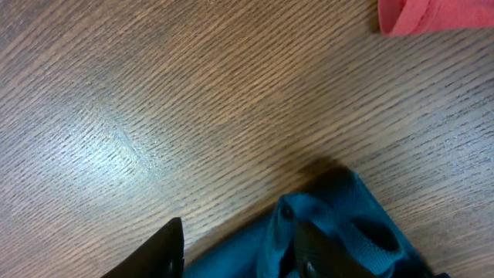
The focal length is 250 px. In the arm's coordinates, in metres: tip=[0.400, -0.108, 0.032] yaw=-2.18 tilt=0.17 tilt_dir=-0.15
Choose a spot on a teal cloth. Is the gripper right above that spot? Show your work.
Teal cloth: pixel (338, 205)
Spot straight below the gripper: (251, 181)
Gap right in the picture ≈ 0.041 m
Gap up in the picture ≈ -0.002 m
Picture right, in the arm's axes = (cos(yaw), sin(yaw)) = (cos(-2.18), sin(-2.18)) = (-0.572, -0.820)
Picture up, in the arm's axes = (-sin(yaw), cos(yaw)) = (0.820, -0.572)
Move = gap right * picture right + gap up * picture up = 0.041 * (-0.572, -0.820) + (-0.002) * (0.820, -0.572) = (-0.025, -0.032) m
Target = tip + move = (0.400, -0.108) + (-0.025, -0.032) = (0.375, -0.140) m
Length of the move = sqrt((-0.025)^2 + (-0.032)^2) = 0.041 m
Lined up (within 0.02 m)? 0.041 >= 0.02, so no
